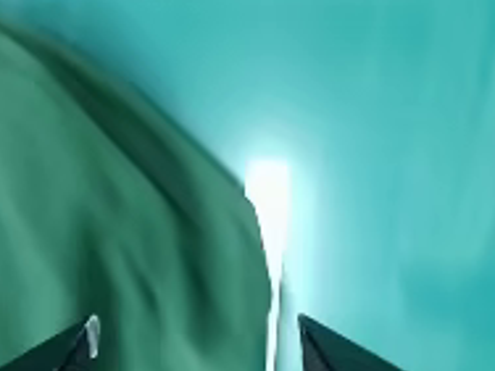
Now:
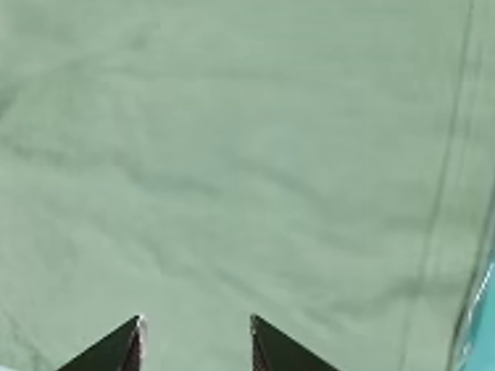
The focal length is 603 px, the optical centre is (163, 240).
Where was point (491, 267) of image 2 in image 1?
out of view
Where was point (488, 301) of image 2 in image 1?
out of view
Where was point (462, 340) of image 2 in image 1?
out of view
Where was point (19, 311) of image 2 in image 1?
out of view
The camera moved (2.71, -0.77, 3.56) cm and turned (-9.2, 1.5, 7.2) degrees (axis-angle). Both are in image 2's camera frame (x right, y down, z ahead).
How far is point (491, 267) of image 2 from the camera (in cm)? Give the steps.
In image 1: out of view, so can't triangulate
Depth ≈ 30.4 cm
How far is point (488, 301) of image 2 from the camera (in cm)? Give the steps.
In image 1: out of view, so can't triangulate
Depth ≈ 30.8 cm
